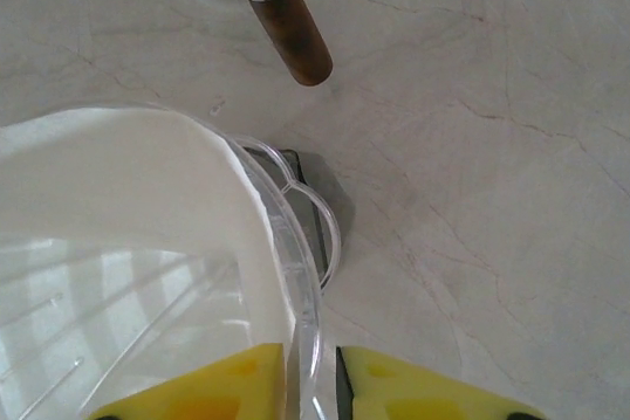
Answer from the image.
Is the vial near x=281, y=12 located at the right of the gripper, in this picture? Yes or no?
No
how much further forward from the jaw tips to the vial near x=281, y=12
Estimated 0.135 metres.
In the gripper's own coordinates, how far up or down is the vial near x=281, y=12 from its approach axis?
The gripper should go 0.056 metres up.
